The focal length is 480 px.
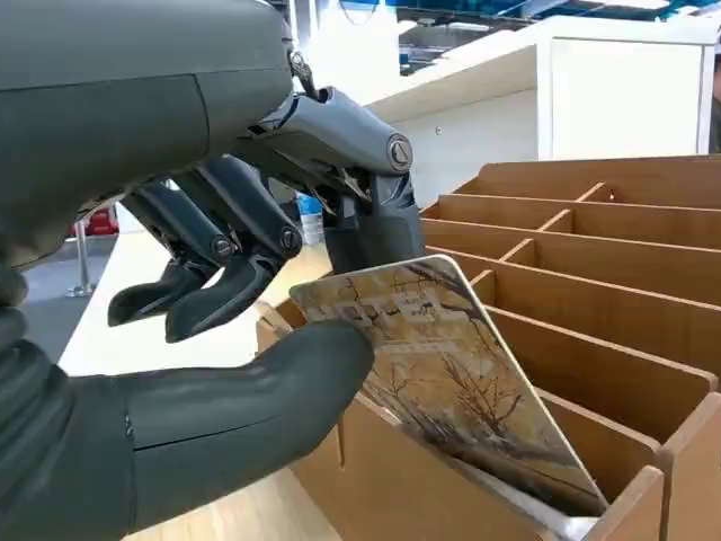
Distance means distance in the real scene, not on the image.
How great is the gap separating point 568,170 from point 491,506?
0.622 feet

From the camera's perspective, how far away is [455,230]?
10.22 inches

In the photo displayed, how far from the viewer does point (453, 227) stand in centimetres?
26.1

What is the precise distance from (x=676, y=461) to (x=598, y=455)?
20 mm

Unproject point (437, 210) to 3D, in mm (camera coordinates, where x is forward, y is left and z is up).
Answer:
(298, -48, 37)

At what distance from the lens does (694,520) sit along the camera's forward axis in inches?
4.51

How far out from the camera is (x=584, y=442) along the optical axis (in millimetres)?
125

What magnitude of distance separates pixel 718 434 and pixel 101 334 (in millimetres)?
521

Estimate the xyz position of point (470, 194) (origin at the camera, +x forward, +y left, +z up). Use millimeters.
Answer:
(279, -64, 44)

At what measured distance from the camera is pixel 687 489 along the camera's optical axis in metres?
0.110

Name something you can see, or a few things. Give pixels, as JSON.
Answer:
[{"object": "rack", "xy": [674, 292]}]

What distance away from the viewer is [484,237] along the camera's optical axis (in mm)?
240

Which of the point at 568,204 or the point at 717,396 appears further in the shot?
the point at 568,204

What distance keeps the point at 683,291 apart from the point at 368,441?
0.119 meters

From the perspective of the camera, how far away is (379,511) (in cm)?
16.9

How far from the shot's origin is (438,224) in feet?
0.897
